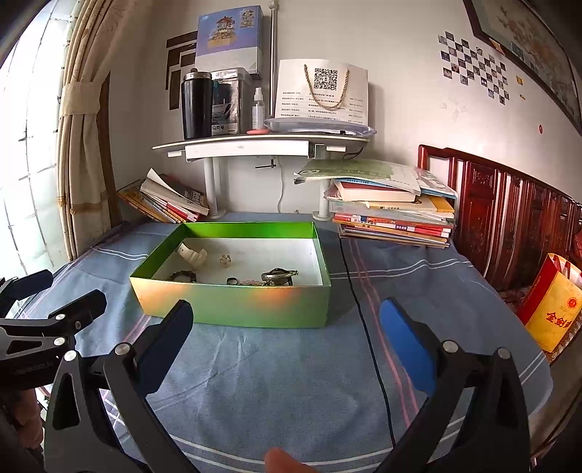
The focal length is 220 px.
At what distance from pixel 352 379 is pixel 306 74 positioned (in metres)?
0.603

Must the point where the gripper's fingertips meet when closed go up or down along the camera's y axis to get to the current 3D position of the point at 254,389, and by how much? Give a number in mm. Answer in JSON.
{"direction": "down", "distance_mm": 127}

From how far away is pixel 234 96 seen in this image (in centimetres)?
45.6

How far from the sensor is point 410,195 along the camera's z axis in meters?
0.428

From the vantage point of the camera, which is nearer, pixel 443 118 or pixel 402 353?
pixel 402 353

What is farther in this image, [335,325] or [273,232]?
[273,232]

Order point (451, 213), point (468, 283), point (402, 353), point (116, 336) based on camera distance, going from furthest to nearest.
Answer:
point (451, 213)
point (468, 283)
point (116, 336)
point (402, 353)

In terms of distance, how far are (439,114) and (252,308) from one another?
79.8 centimetres

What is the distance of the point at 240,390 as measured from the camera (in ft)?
0.642

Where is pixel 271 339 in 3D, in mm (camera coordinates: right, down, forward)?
(-20, 131, 266)

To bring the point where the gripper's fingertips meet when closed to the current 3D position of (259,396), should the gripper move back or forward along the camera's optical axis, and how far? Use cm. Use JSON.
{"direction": "forward", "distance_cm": 6.1}

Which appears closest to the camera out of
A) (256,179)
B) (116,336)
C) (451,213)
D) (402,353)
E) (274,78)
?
(402,353)

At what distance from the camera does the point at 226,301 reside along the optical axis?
0.261 m

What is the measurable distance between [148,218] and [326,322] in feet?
2.140

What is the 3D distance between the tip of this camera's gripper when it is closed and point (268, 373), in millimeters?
149

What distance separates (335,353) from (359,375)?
4.2 cm

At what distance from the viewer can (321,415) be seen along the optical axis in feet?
0.553

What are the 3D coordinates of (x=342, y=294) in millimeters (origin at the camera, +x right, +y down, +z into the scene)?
(88, 93, 344)

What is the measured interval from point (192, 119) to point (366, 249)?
467mm

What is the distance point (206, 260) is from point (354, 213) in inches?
12.62

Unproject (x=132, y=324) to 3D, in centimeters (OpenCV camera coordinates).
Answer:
(-23.5, 13.2, 26.1)

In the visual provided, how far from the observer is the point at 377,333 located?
10.42 inches

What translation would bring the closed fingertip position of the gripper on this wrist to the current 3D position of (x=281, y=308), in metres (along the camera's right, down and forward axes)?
(-0.009, 0.051, 0.135)

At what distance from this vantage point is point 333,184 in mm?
564

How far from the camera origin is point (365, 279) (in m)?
0.375

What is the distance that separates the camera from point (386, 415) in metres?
0.156

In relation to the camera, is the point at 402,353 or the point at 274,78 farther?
the point at 274,78
